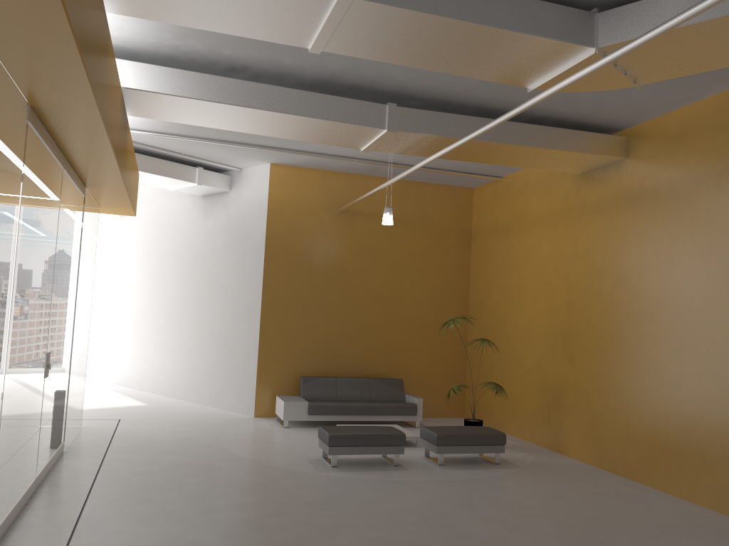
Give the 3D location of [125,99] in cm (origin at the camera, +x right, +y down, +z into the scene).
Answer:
(-258, -188, 683)

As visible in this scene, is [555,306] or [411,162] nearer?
[555,306]

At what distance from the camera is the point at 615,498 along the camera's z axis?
693 centimetres

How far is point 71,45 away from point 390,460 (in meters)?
6.20

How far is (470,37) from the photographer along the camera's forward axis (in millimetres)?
5039

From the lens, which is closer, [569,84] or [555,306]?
[569,84]

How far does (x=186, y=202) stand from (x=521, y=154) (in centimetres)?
750

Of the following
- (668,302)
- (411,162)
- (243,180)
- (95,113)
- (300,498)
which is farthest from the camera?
(243,180)

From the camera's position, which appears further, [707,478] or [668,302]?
[668,302]

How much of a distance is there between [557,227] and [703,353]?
3279mm

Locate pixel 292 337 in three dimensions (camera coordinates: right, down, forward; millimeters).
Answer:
(-1288, 1148, 11251)

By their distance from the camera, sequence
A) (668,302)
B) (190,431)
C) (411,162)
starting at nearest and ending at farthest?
(668,302) → (190,431) → (411,162)

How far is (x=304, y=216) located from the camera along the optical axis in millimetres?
11434

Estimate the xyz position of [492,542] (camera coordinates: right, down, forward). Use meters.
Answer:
(1.08, 2.27, 5.32)

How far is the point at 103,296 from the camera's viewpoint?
1525cm

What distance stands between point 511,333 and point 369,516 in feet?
18.4

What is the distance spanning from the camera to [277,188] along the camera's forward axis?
1131cm

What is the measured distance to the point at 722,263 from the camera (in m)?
6.74

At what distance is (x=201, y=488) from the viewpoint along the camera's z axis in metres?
6.45

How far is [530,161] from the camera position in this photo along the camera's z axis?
8548 mm

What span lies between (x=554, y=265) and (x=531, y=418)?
8.04 ft

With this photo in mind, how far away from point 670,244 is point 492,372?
4.55 metres

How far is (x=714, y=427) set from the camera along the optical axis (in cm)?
669
